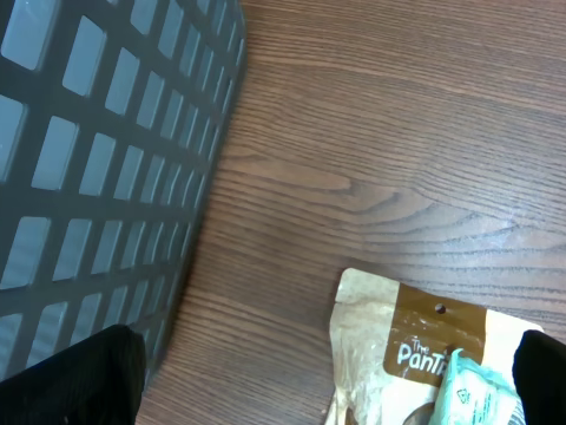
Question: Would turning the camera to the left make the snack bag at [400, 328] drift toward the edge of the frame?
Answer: Yes.

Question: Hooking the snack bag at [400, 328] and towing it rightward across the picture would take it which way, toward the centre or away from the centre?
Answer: Away from the centre.

